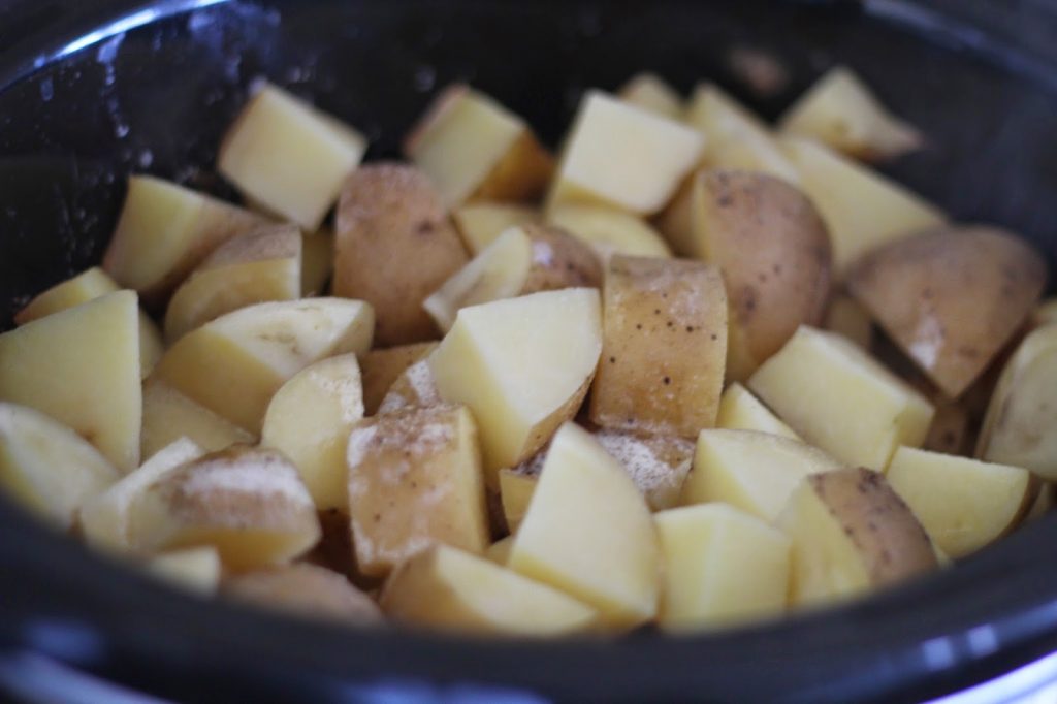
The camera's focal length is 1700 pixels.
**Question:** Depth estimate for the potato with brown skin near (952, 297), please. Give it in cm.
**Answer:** 38.1

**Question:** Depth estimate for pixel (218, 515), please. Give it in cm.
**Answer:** 29.2

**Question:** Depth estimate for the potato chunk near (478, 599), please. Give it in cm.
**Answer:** 28.6

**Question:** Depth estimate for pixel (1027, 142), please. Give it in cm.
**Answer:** 41.6

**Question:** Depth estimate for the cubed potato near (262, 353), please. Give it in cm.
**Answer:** 33.8

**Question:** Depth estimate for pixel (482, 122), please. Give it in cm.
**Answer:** 41.5

